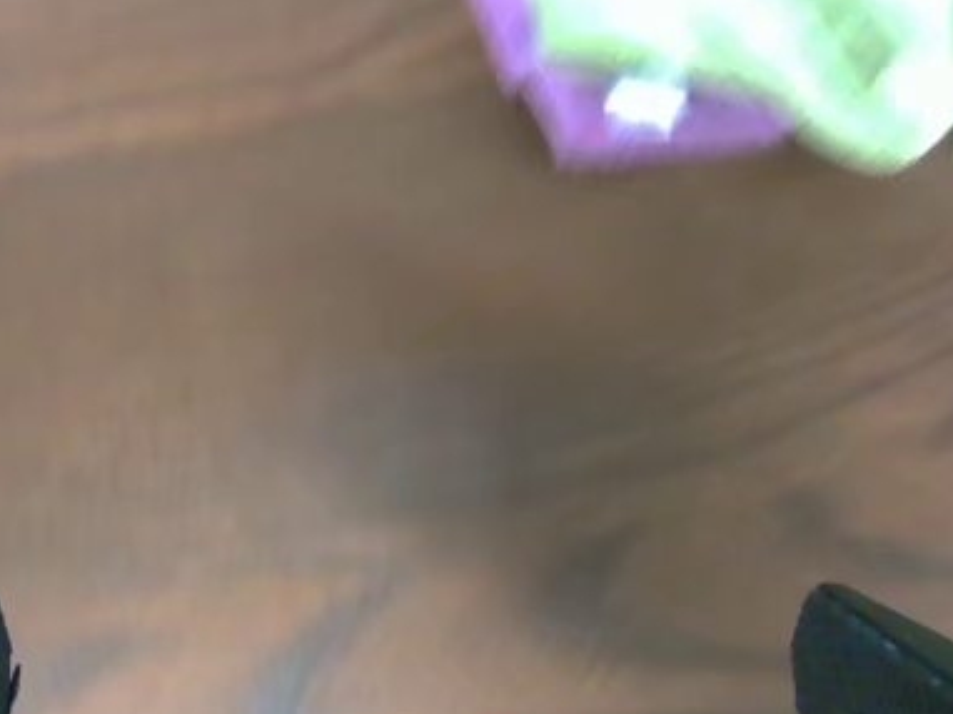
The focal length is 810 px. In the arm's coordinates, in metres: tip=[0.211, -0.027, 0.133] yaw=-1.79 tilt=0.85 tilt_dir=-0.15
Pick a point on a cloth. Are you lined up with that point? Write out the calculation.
Cloth: pixel (899, 18)
Where the gripper would land if lowered vertically: (432, 689)
Offset right in the image ≈ 0.153 m
Offset up in the image ≈ 0.194 m
Image right, in the arm's axes = (cos(yaw), sin(yaw)) = (cos(-1.79), sin(-1.79)) = (-0.217, -0.976)
Image up, in the arm's axes = (-sin(yaw), cos(yaw)) = (0.976, -0.217)
Move = offset right * image right + offset up * image up = 0.153 * (-0.217, -0.976) + 0.194 * (0.976, -0.217) = (0.156, -0.191) m
Target = tip + move = (0.211, -0.027) + (0.156, -0.191) = (0.367, -0.218) m
Length of the move = sqrt(0.156^2 + (-0.191)^2) = 0.247 m
Lined up (within 0.02 m)? 0.247 >= 0.02, so no
